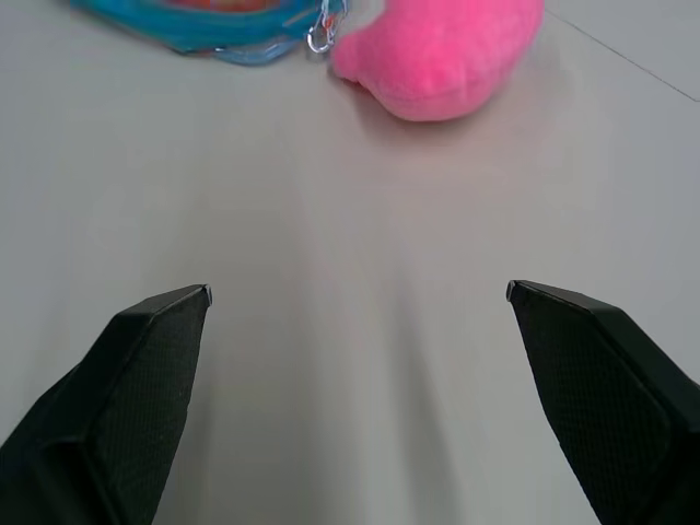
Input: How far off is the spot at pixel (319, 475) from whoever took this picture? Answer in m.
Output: 0.149 m
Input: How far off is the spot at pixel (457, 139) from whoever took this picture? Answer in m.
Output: 0.230 m
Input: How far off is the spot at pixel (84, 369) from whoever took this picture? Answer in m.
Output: 0.063 m
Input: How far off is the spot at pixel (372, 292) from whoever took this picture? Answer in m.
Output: 0.185 m
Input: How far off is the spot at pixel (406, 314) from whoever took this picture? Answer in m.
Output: 0.180 m
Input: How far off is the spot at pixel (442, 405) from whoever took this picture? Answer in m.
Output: 0.160 m
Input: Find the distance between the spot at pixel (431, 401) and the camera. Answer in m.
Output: 0.161 m
